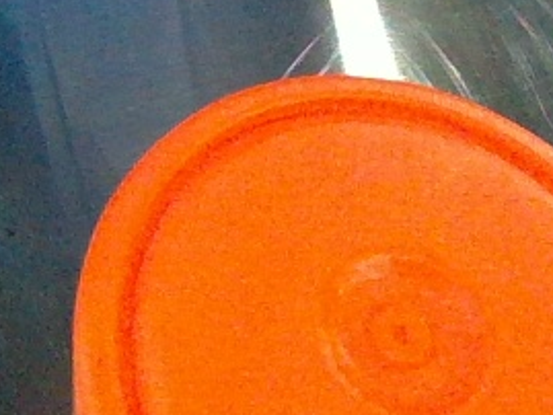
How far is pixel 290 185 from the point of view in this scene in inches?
2.74

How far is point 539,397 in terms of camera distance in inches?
2.73

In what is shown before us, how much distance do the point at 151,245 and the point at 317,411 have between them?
0.70 inches

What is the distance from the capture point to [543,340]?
0.07 meters

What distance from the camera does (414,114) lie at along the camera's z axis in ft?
0.24

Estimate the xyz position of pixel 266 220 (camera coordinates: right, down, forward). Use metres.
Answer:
(-0.001, 0.001, 0.068)

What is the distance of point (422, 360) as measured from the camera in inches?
2.68

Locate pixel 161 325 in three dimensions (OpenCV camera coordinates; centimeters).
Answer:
(-0.9, 0.9, 6.4)

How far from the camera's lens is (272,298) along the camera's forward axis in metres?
0.07

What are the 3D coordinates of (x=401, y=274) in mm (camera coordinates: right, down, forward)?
(10, 5, 69)

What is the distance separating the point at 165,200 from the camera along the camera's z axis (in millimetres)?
67

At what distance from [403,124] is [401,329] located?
0.02 meters

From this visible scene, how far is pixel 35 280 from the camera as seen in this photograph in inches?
5.53

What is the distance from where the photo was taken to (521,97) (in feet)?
0.58

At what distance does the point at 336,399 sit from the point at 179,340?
1.3 cm
